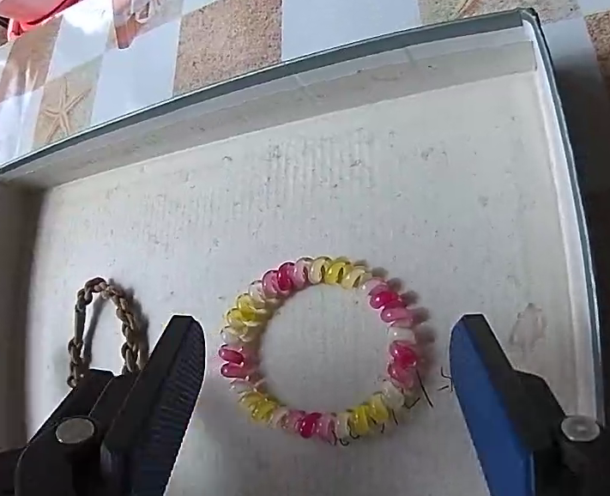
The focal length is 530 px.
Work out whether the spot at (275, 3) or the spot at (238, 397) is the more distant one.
the spot at (275, 3)
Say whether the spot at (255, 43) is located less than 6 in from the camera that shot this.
no
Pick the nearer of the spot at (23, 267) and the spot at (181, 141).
the spot at (181, 141)
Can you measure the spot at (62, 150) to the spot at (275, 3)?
approx. 4.9 in
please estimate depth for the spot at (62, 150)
approx. 9.1 in
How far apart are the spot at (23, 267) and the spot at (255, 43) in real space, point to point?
approx. 7.2 in
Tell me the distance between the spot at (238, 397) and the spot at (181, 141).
approx. 4.4 in
